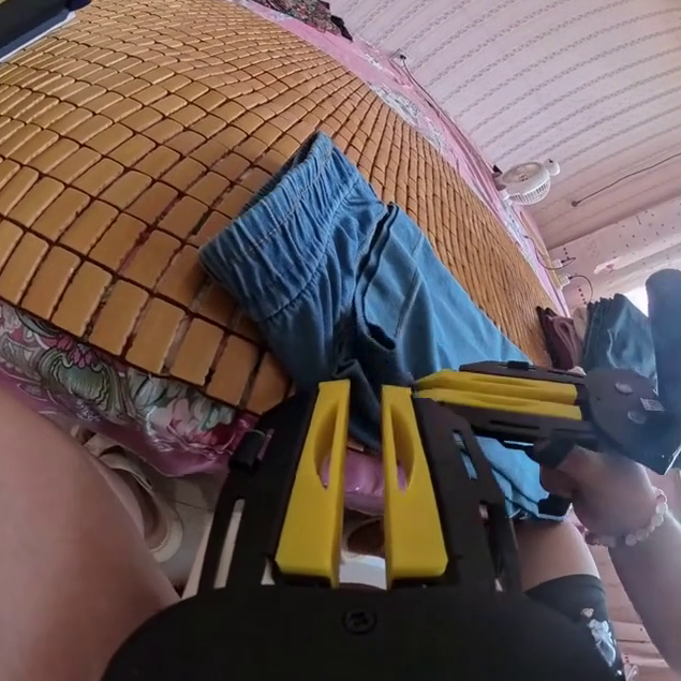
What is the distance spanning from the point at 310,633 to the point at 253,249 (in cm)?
16.3

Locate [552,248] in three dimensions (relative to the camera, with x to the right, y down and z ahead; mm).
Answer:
(1726, -826, 2070)

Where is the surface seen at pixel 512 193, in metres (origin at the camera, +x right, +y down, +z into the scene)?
(0.791, -0.730, 1.214)

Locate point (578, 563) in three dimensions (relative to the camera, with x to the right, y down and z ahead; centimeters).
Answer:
(34.8, 31.9, 27.2)

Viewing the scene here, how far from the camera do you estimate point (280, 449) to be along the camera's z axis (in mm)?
86

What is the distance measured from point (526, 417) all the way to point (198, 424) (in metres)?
0.20

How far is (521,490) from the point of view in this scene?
1.009 ft

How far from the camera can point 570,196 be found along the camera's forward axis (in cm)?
174.2

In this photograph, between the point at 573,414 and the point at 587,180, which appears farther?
the point at 587,180

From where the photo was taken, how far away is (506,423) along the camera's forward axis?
138 mm

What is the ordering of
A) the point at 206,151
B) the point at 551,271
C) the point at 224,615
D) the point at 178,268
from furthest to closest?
1. the point at 551,271
2. the point at 206,151
3. the point at 178,268
4. the point at 224,615

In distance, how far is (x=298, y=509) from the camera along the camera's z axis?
0.222 ft

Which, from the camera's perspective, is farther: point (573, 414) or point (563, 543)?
point (563, 543)

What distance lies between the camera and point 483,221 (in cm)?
76.1

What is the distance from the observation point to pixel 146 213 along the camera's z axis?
18.1 cm

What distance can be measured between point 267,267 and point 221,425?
0.11m

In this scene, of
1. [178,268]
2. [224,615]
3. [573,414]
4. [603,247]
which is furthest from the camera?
[603,247]

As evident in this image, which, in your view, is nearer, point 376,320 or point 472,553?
point 472,553

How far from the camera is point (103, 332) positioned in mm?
146

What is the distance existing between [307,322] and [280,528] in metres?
0.13

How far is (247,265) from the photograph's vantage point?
0.526 feet

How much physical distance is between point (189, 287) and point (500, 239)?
2.962 feet

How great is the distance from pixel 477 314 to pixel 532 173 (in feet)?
4.15
